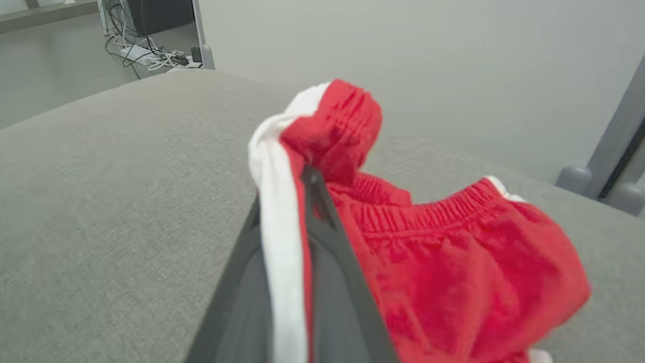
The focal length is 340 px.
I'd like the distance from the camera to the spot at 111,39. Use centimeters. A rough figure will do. That's 178 cm.
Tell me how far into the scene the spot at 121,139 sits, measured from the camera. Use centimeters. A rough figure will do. The spot at 121,139 sits about 35 cm away.
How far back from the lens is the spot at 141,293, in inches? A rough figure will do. It's about 8 in away.
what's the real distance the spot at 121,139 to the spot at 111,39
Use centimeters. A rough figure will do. 188 cm or so.
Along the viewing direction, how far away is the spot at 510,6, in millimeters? Close to 501 mm.
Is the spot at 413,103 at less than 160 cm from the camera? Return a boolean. true
